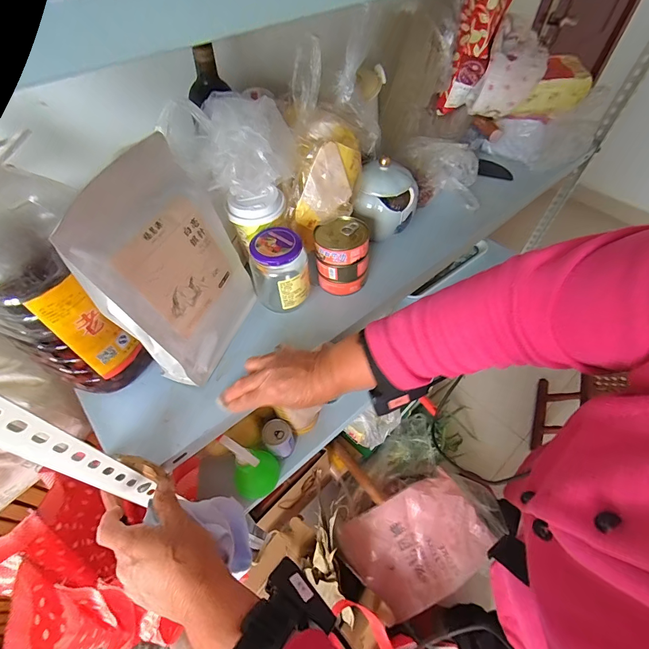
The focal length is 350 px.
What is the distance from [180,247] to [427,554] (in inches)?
39.91

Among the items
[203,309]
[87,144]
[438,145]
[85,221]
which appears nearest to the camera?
[85,221]

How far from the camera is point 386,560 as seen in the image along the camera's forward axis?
94.7cm

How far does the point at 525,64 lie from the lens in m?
0.68

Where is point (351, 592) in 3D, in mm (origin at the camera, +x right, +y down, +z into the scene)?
(64, 637, 834)

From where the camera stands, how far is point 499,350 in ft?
1.11

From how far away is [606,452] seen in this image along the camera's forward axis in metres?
0.23

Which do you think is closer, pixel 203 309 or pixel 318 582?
pixel 203 309

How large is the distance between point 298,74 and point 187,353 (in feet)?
1.33

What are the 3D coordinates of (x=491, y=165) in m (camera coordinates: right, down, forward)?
(0.384, -0.367, 0.808)

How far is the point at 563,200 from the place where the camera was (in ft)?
3.25

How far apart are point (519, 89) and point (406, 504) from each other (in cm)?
102.0

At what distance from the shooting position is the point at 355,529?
968 millimetres

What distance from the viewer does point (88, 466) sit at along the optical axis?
334mm

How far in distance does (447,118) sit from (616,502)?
82.1cm

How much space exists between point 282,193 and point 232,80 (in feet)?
0.92

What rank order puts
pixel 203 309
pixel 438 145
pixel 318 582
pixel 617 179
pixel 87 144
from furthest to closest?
pixel 617 179 → pixel 318 582 → pixel 438 145 → pixel 87 144 → pixel 203 309

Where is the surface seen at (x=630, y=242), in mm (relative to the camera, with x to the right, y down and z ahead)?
(221, -59, 253)

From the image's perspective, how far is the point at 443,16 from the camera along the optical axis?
0.65 metres

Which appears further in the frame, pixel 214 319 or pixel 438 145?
pixel 438 145

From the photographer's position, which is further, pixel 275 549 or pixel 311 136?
pixel 275 549

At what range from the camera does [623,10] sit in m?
1.25

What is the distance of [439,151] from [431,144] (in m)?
0.03
